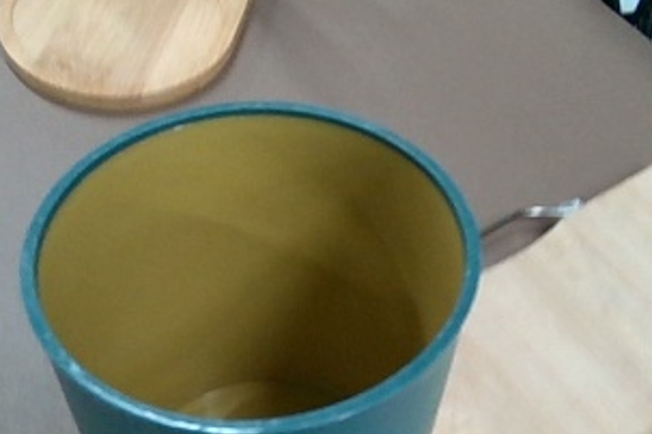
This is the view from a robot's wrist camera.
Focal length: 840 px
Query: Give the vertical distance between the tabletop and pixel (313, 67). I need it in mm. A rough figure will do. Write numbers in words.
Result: Zero millimetres
